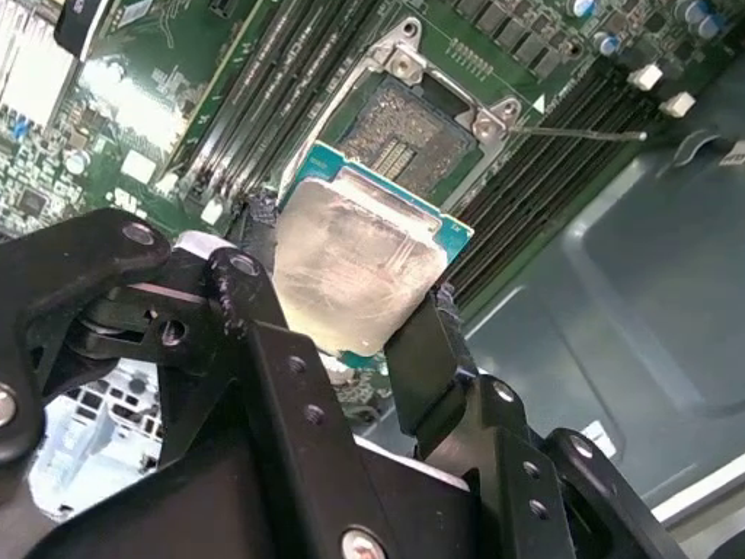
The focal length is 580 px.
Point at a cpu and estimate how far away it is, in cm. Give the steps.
Location: (352, 274)
Edge pixels: (279, 218), (420, 302)
Span in pixels = sqrt((420 - 279)^2 + (302 - 218)^2) = 164 px
True span ≈ 4.2 cm
Distance from the camera = focal length * true span / span in pixels = 580 * 4.2 / 164 = 14.9 cm
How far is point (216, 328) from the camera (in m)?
0.102
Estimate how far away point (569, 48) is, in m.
0.234
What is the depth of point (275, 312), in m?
0.103
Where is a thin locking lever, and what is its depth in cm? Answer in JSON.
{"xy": [585, 134], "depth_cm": 25.3}
